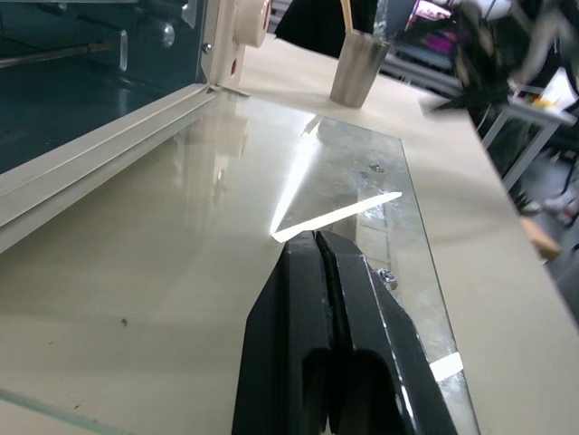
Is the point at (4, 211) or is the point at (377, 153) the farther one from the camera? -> point at (377, 153)
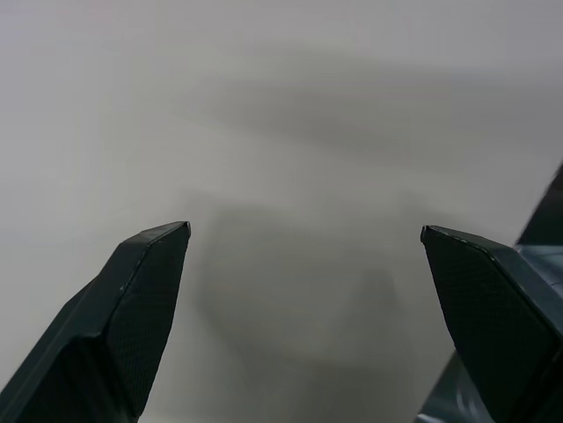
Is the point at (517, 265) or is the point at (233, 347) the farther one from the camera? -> point at (233, 347)
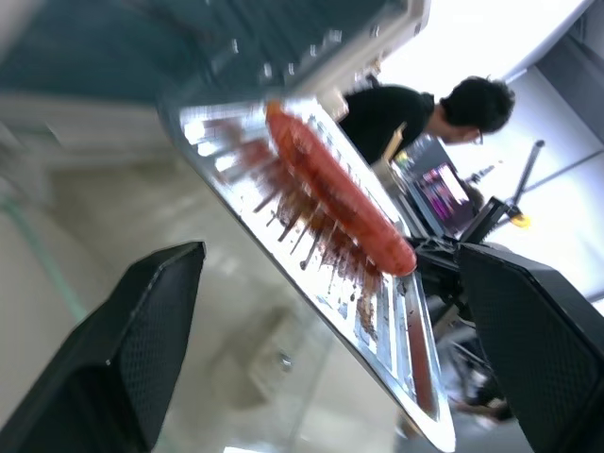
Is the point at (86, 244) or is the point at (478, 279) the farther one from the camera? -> point at (86, 244)
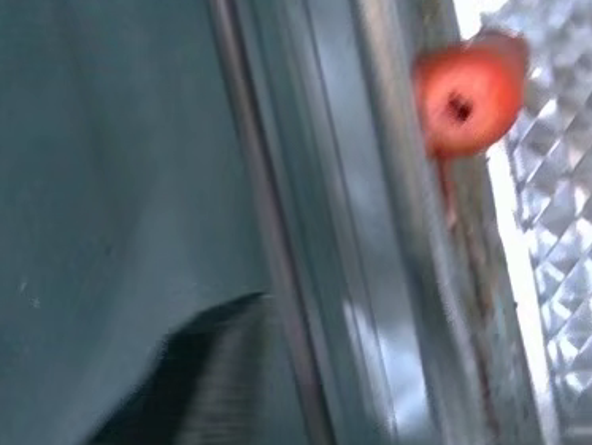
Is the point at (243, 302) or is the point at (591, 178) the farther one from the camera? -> point at (591, 178)
